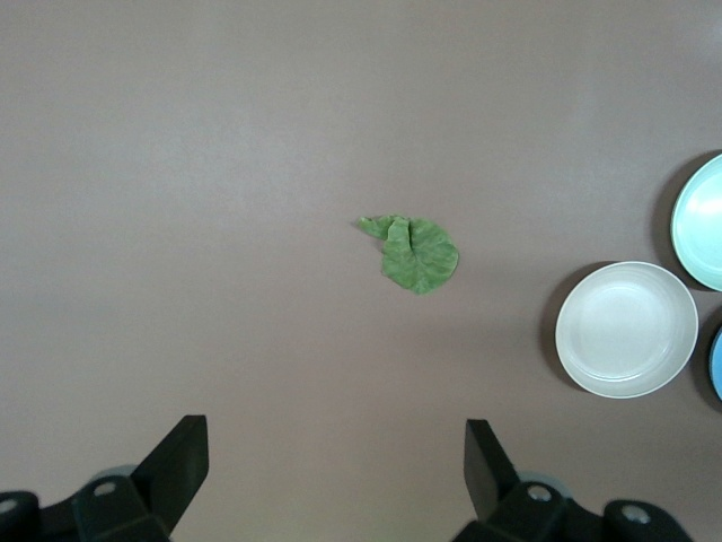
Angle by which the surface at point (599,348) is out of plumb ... 89 degrees
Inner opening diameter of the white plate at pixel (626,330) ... 7 inches
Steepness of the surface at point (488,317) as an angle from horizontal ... 0 degrees
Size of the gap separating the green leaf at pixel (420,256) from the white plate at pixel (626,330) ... 6 inches
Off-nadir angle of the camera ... 7 degrees
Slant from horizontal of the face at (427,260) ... 4 degrees
